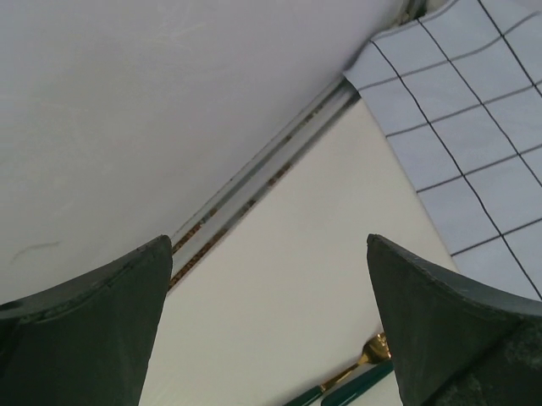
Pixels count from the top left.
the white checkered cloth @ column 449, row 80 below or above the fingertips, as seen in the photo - Above.
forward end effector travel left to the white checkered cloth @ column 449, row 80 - 13.7 inches.
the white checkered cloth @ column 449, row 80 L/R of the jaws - Right.
